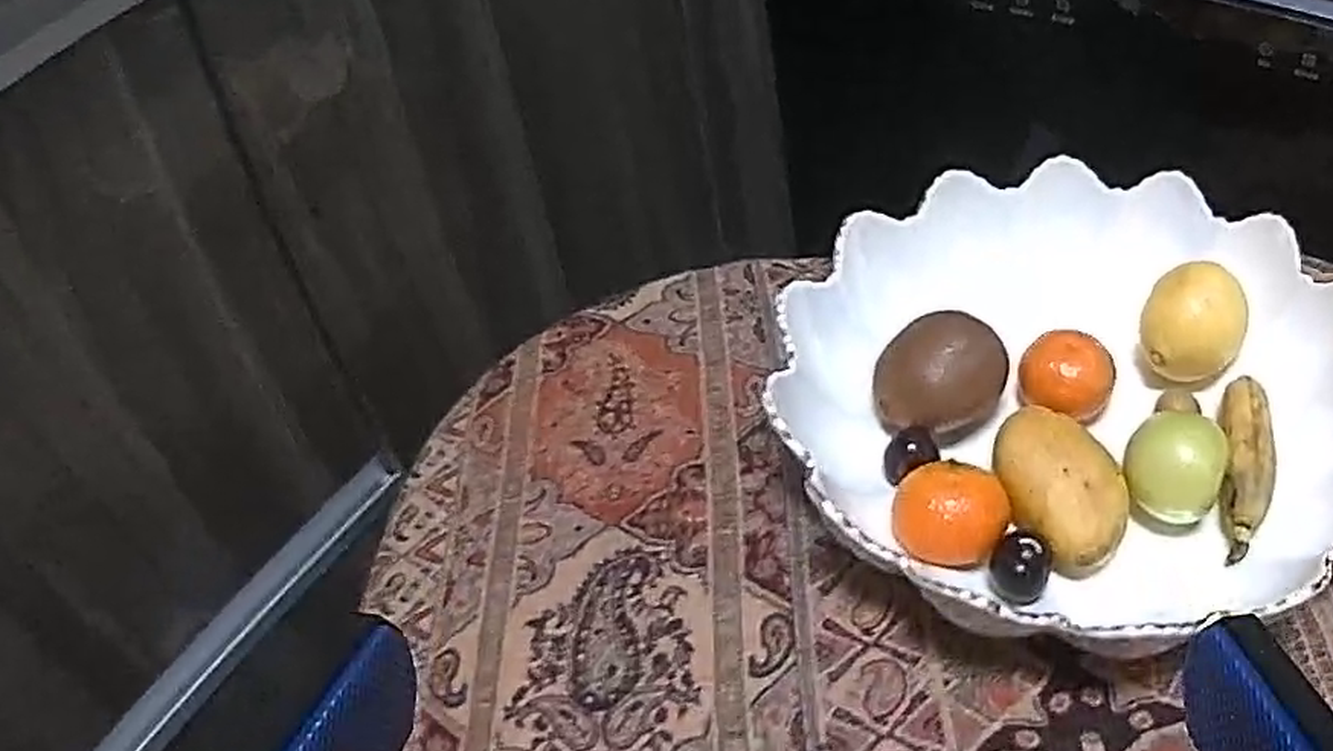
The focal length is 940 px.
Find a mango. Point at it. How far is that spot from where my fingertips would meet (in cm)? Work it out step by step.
Where the fingertips would meet: pixel (796, 600), depth ≈ 13.1 cm
Mango: pixel (1059, 490), depth ≈ 37.0 cm
Ahead = object depth − fingertip depth = 37.0 − 13.1 = 23.9 cm
Right of the fingertips ≈ 10.7 cm
Down from the fingertips ≈ 2.0 cm
Distance = √(ahead² + right² + down²) = √(23.9² + 10.7² + 2.0²) = 26.3 cm
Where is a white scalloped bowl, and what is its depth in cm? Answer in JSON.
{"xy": [1315, 525], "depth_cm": 34.3}
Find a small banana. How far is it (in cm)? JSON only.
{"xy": [1246, 444], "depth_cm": 37.5}
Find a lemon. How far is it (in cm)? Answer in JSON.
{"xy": [1193, 319], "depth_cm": 41.7}
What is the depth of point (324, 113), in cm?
43.2
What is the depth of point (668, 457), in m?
0.454
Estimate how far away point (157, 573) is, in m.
0.409
